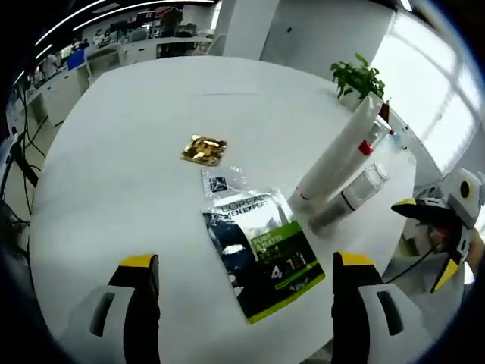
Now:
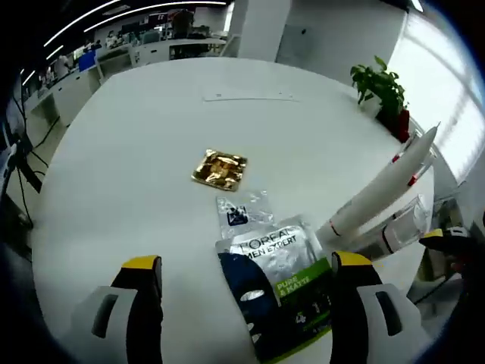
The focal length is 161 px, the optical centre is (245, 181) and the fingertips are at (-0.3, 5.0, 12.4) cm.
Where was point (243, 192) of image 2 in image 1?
[223, 166]
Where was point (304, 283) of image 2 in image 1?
[277, 240]
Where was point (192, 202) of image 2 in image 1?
[179, 177]
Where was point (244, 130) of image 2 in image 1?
[225, 119]
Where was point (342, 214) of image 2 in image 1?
[304, 179]
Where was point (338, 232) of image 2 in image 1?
[304, 196]
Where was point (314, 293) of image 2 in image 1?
[288, 250]
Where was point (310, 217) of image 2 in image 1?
[280, 187]
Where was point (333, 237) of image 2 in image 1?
[302, 203]
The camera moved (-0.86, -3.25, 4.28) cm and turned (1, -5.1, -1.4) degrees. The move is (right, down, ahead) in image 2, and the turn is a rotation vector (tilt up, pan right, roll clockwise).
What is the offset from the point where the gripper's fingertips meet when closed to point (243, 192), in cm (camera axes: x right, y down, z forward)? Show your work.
Same point in image 1: (223, 166)
Lens distortion: small
Without the rotation = (223, 166) rotated by (-1, 5.1, 1.4) degrees = (238, 169)
Parallax in y = 169 - 192 = -23 px
Pixels from centre = 169 - 181 = -12 px
Depth = (focal length * move down - pixels from centre * move ahead) / parallax = (161 * (-3.25) - (-12) * 4.28) / (-23) = (-523.25 - (-51.36)) / (-23) = -471.89 / (-23) = 20.5 cm
Right of the camera = (x - centre x) * depth / focal length = (243 - 245) * 20.5 / 161 = -0.3 cm
Down from the camera = (y - centre y) * depth / focal length = (192 - 181) * 20.5 / 161 = 1.4 cm
From the fingertips = (right, down, depth) - fingertips = (-0.3, 1.4, 20.5) - (-0.3, 5.0, 12.4) = (0.0, -3.6, 8.1) cm
Between the fingers? no
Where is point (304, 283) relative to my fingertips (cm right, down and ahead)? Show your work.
Same point in image 1: (277, 240)
Lens distortion: too large to triangulate
Depth ≈ 14.2 cm
Right of the camera ≈ 6.4 cm
Down from the camera ≈ 11.1 cm
From the fingertips = (right, down, depth) - fingertips = (6.4, 11.1, 14.2) - (-0.3, 5.0, 12.4) = (6.7, 6.1, 1.8) cm
Between the fingers? no
